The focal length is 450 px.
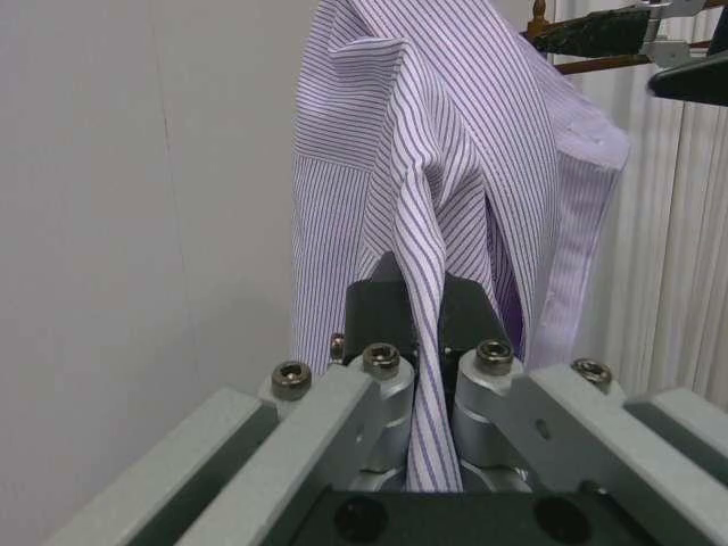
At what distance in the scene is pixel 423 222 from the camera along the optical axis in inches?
6.20

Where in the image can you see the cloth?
(455,137)
